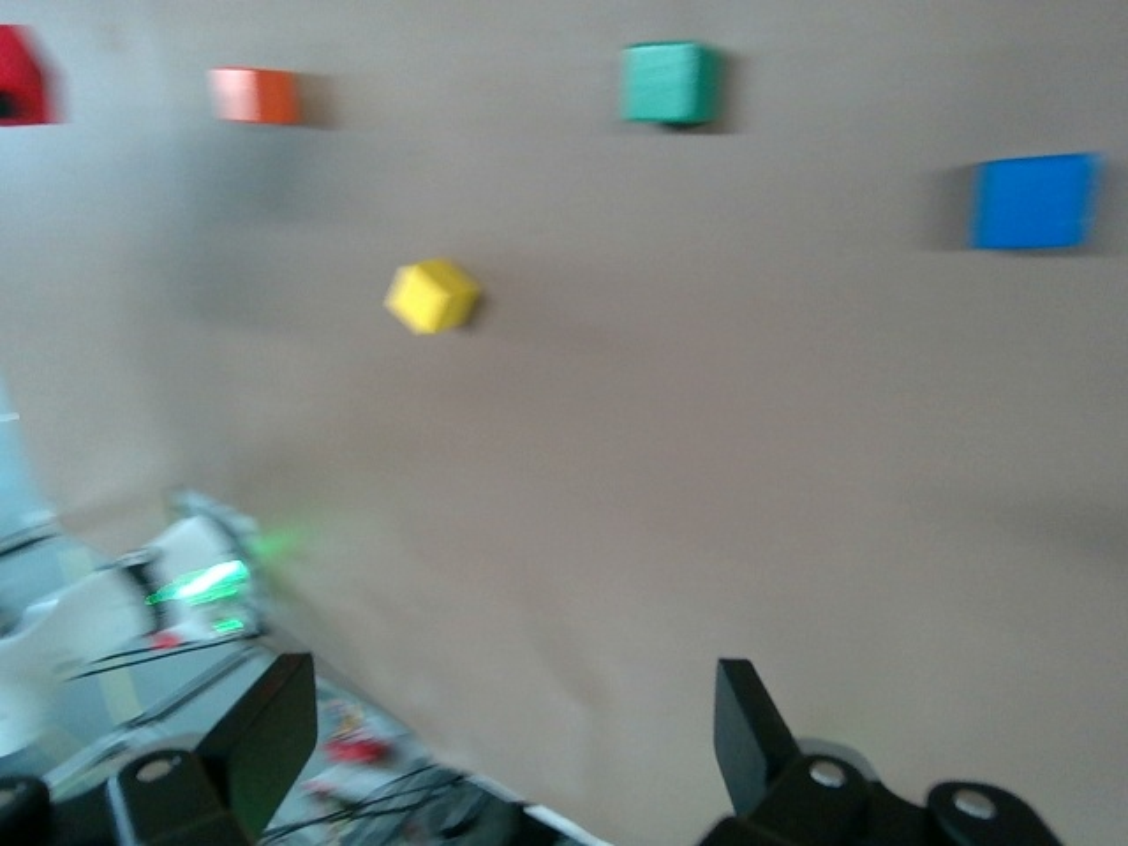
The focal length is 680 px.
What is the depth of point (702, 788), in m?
0.731
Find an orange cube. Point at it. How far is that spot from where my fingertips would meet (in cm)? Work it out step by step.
Where the fingertips would meet: at (523, 674), depth ~ 16.4 cm
Orange cube: at (252, 96), depth ~ 66.3 cm
Forward = object depth - fingertip depth = 66.3 - 16.4 = 49.9 cm
Right of the fingertips ~ -29.9 cm
Down from the fingertips ~ -38.3 cm
Straight-line distance = sqrt(forward**2 + right**2 + down**2) = sqrt(49.9**2 + (-29.9)**2 + (-38.3)**2) = 69.6 cm
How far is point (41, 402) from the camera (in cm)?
128.4
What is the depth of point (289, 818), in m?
1.085
